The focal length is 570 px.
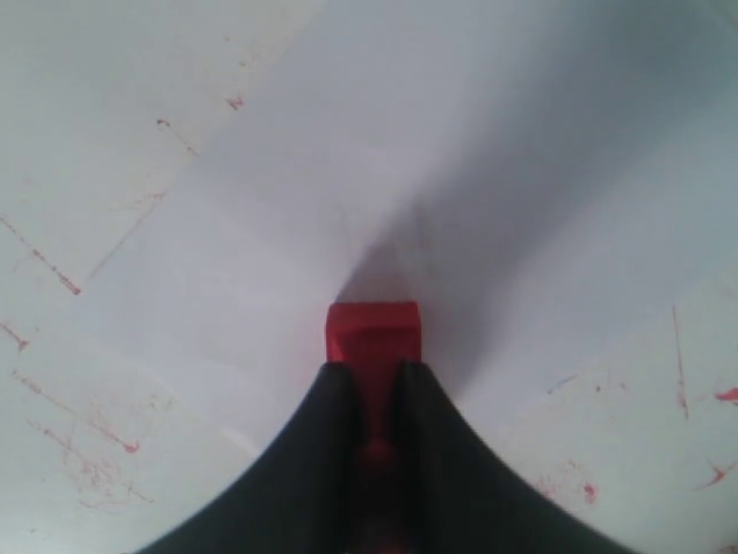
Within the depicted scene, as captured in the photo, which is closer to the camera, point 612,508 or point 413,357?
point 413,357

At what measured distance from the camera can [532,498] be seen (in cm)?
7.2

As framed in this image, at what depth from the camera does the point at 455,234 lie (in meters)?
0.134

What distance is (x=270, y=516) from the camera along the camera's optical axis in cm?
6.7

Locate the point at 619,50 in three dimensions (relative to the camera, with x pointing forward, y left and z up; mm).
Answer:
(119, -52, 47)

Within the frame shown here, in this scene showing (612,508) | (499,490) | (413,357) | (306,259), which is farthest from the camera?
(612,508)

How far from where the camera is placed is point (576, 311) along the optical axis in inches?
5.51

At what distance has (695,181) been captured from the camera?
0.128m

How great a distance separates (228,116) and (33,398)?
3.60 inches

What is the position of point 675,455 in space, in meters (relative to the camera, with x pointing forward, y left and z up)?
(0.154, -0.080, -0.047)

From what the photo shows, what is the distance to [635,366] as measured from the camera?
0.145 m

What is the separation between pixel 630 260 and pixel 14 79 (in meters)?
0.144

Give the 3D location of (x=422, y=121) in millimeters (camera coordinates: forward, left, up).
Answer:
(125, -12, 34)

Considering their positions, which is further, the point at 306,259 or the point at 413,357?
the point at 306,259

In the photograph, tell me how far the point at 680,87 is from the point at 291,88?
0.083 metres

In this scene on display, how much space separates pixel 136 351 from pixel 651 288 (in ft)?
0.417

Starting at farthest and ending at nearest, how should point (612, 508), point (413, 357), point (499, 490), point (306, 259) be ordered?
point (612, 508)
point (306, 259)
point (413, 357)
point (499, 490)

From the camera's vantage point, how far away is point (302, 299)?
0.140m

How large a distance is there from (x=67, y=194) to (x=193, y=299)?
37mm

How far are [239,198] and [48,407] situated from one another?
7.8 centimetres

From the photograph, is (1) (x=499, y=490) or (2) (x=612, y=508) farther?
(2) (x=612, y=508)

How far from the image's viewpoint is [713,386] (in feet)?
0.481

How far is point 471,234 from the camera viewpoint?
133 mm
